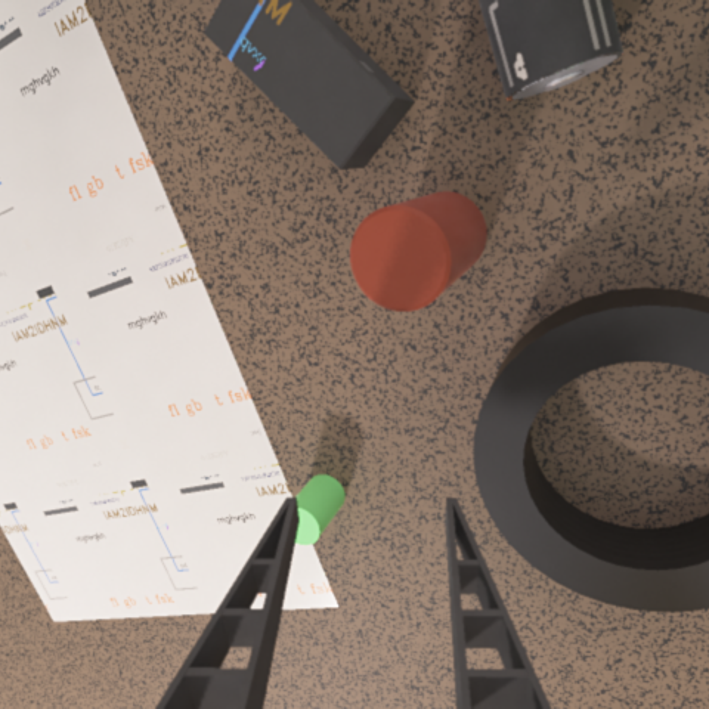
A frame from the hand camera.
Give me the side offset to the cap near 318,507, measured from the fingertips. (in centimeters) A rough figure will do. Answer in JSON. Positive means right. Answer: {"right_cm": -3}
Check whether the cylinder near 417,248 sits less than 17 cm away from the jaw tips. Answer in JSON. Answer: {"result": true}
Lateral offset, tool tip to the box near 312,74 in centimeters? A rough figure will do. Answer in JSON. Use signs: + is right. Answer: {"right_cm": -2}
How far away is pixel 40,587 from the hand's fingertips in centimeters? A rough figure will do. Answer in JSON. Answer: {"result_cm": 31}
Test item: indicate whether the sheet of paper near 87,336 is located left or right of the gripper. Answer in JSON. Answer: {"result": "left"}
